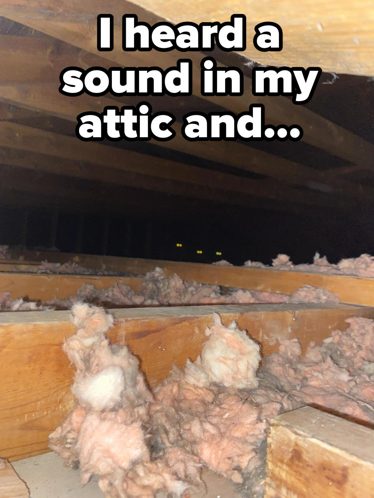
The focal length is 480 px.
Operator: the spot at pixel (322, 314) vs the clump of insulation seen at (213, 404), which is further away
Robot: spot at pixel (322, 314)
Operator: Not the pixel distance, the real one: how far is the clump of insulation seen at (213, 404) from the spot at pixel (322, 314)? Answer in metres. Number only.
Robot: 0.247
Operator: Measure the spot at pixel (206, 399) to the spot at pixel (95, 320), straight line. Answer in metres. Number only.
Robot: 0.149
